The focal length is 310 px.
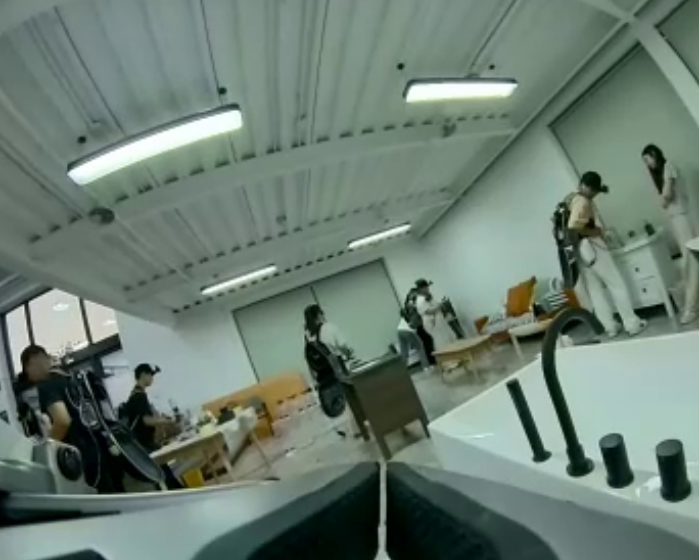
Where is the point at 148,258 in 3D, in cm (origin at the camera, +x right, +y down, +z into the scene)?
(-255.4, -30.4, 362.2)

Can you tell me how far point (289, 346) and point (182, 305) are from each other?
2.119 meters

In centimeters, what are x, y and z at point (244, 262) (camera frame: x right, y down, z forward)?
(-157.5, -27.0, 456.0)

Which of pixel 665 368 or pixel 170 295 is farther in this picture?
pixel 170 295

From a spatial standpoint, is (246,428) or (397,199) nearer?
(246,428)

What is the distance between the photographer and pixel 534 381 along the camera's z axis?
114.7cm

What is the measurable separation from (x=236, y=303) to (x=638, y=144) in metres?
6.357

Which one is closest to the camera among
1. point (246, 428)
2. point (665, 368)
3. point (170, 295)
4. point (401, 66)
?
point (665, 368)

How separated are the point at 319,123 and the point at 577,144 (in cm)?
305.6

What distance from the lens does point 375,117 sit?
9.467 feet

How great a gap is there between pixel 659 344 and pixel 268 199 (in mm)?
3695

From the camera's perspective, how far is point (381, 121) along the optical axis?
2974 mm

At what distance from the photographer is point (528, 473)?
0.520 metres

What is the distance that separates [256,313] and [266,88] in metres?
4.124

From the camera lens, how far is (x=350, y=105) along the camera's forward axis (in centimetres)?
261.3

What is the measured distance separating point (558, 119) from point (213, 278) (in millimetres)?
5515

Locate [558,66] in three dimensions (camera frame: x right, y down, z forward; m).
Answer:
(2.258, -2.466, 2.652)

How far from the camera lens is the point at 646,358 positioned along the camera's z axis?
0.773m

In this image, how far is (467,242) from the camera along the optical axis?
5.585 meters

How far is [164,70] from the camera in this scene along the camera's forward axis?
1.631 metres

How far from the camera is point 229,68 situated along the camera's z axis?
1.832 metres

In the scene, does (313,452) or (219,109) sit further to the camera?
(313,452)

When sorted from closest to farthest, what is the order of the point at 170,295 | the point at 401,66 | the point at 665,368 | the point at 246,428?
the point at 665,368 → the point at 401,66 → the point at 246,428 → the point at 170,295
